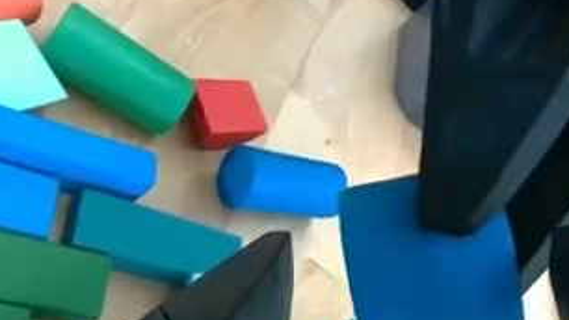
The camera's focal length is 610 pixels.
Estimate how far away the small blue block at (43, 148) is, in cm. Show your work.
Actual span: about 1.8 cm
Edges: (37, 169), (52, 121)
Span in pixels = sqrt((52 - 37)^2 + (169 - 121)^2) = 50 px
Depth = focal length * actual span / span in pixels = 610 * 1.8 / 50 = 22.0 cm
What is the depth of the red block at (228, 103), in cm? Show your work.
Actual span: about 3.3 cm
Edges: (228, 80), (228, 147)
Span in pixels = 147 - 80 = 67 px
Depth = focal length * actual span / span in pixels = 610 * 3.3 / 67 = 30.0 cm
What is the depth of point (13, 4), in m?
0.230
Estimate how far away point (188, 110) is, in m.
0.290
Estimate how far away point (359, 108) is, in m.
0.413
